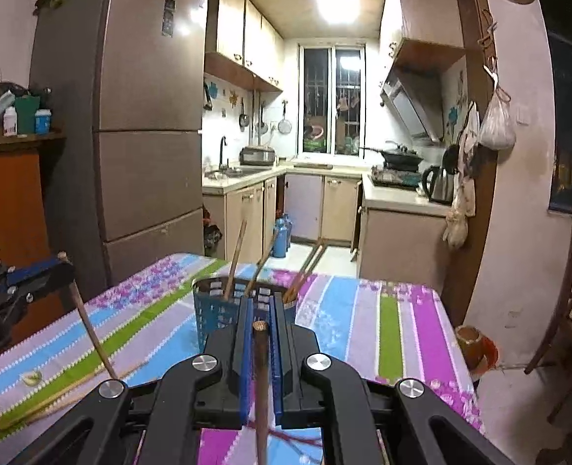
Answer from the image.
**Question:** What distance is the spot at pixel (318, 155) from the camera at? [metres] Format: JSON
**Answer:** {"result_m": 3.513}

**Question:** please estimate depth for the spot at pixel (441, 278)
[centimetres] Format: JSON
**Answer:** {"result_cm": 156.1}

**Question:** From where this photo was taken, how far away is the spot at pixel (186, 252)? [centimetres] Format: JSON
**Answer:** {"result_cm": 125.5}

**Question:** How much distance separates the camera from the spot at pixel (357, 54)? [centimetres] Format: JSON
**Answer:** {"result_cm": 304.2}

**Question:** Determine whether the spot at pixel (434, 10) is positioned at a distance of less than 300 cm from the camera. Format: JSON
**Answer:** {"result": true}

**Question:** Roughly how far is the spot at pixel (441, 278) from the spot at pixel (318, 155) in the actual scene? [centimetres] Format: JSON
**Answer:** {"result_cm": 233.0}

